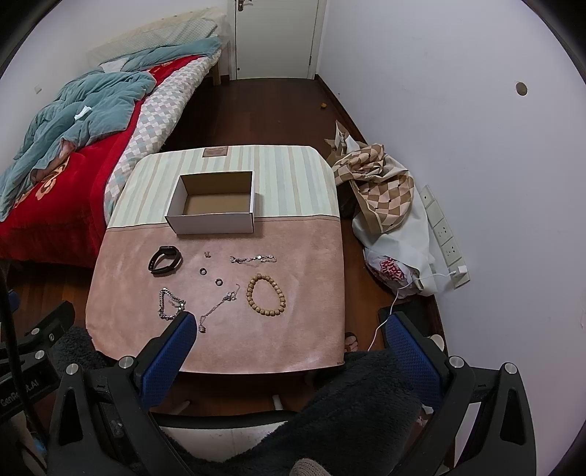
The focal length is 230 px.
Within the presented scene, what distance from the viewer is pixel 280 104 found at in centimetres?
164.6

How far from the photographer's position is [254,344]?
0.374 metres

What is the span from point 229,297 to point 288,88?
2244 mm

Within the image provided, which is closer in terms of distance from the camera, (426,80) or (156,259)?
(156,259)

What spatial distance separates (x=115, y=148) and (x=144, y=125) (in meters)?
0.184

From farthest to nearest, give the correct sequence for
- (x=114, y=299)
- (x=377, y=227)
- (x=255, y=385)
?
1. (x=377, y=227)
2. (x=255, y=385)
3. (x=114, y=299)

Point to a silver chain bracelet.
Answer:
(170, 304)

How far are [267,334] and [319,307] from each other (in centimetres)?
11.1

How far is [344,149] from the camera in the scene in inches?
41.05

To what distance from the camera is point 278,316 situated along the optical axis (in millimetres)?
404

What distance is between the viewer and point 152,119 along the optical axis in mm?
675

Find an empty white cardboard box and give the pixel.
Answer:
(216, 209)

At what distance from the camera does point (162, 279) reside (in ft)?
1.353

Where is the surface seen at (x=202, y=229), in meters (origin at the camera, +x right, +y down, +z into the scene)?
(-0.191, -0.040, 0.457)

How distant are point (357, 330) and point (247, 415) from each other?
602mm

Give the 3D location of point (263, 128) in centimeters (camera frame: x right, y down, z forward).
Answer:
(-19.8, -85.5, 143.5)

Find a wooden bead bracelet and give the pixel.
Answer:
(266,296)

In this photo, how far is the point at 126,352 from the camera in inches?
12.87

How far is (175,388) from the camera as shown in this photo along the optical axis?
2.157ft

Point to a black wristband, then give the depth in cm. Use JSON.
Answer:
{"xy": [165, 259], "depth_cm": 43.5}

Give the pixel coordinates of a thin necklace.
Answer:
(220, 304)

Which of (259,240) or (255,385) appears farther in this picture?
(255,385)
